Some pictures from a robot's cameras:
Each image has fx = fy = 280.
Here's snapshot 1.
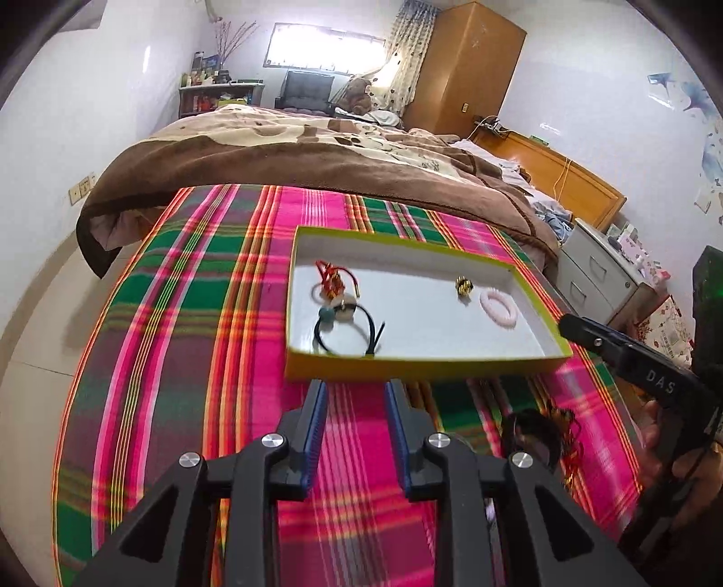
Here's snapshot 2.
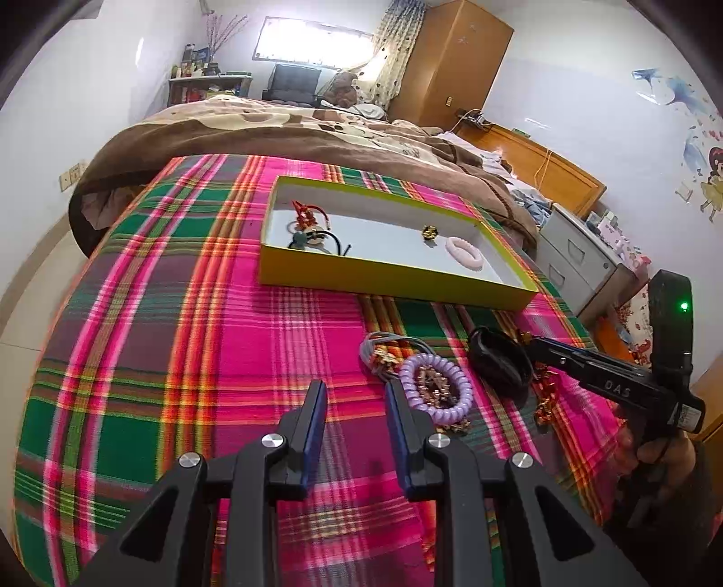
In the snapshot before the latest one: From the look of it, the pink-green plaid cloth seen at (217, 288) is 217mm from the camera.
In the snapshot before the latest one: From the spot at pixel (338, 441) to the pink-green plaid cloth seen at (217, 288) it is 159mm.
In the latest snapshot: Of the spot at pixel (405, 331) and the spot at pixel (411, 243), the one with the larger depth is the spot at pixel (411, 243).
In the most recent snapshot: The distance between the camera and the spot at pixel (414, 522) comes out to 109mm.
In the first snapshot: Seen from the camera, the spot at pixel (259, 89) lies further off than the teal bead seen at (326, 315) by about 1596mm.
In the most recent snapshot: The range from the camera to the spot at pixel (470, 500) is 53mm.
